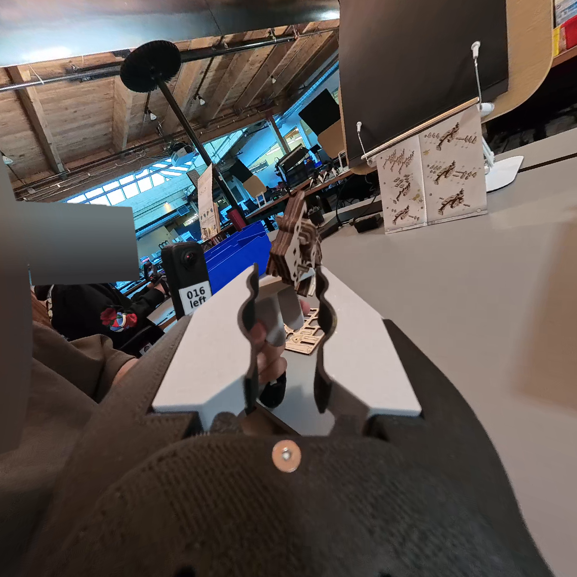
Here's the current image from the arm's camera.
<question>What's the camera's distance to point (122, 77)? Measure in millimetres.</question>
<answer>About 1477 millimetres.</answer>
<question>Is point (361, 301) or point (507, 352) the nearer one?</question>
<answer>Closer: point (361, 301)</answer>
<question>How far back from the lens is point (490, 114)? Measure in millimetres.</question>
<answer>377 millimetres.</answer>
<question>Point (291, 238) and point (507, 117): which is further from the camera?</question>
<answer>It would be point (507, 117).</answer>
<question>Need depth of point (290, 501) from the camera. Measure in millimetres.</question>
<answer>It's roughly 44 millimetres from the lens.</answer>
